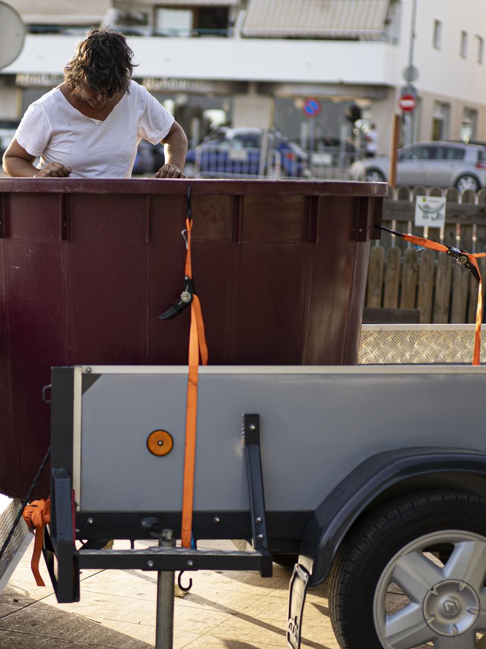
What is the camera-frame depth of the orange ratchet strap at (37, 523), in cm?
373.6
